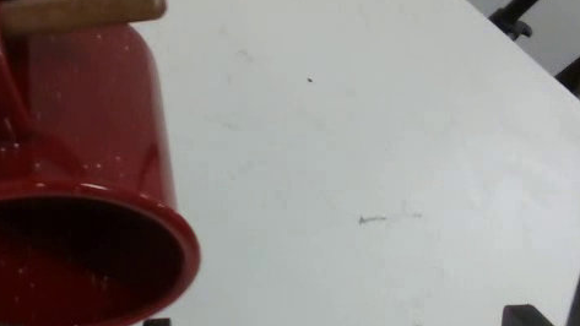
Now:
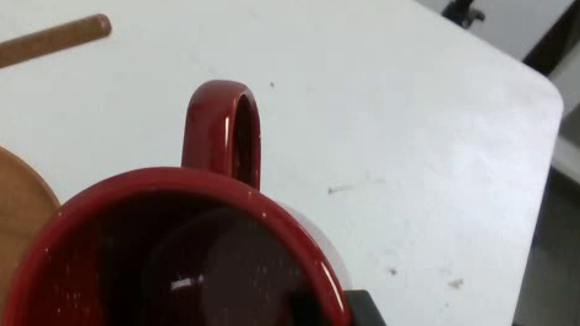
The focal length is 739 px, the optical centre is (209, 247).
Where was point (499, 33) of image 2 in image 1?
[531, 51]
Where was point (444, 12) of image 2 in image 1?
[492, 20]
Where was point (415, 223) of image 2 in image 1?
[449, 272]
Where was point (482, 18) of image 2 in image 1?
[528, 35]
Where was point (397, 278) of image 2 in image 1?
out of view
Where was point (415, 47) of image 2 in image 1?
[468, 61]
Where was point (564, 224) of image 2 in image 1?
hidden
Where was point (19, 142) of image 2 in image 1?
hidden
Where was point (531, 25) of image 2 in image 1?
[566, 48]
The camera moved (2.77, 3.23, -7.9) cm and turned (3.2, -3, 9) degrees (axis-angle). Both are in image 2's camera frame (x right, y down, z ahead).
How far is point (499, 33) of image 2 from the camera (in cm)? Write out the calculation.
Same point in image 1: (531, 51)
Lens distortion: small
Without the rotation = (531, 51) rotated by (-3.2, 3, -9) degrees = (541, 39)
Shift in x = 541 − 499 = 42 px
Pixels from centre = 541 − 209 = 332 px
Depth = (focal length × move right − pixels from centre × move ahead) / shift = (739 × 2.77 − 332 × (-7.9)) / 42 = (2047.03 − (-2622.8)) / 42 = 4669.83 / 42 = 111.2 cm
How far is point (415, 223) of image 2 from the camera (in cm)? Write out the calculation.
Same point in image 1: (449, 272)
Lens distortion: small
Without the rotation = (449, 272) rotated by (-3.2, 3, -9) degrees = (497, 272)
Shift in x = 497 − 415 = 82 px
Pixels from centre = 497 − 209 = 288 px
Depth = (focal length × move right − pixels from centre × move ahead) / shift = (739 × 2.77 − 288 × (-7.9)) / 82 = (2047.03 − (-2275.2)) / 82 = 4322.23 / 82 = 52.7 cm
